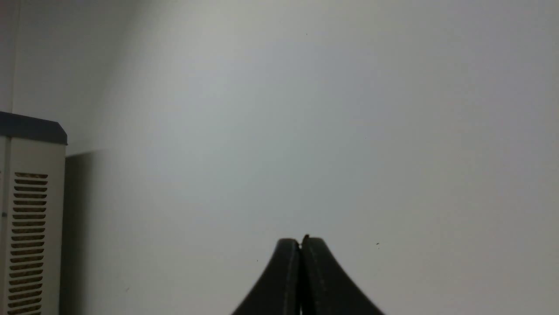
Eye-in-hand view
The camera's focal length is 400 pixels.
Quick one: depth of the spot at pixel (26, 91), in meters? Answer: 1.43 m.
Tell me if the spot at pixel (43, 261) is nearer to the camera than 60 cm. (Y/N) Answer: N.
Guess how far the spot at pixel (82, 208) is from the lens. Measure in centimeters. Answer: 117 cm.
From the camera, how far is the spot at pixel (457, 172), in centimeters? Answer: 62 cm.
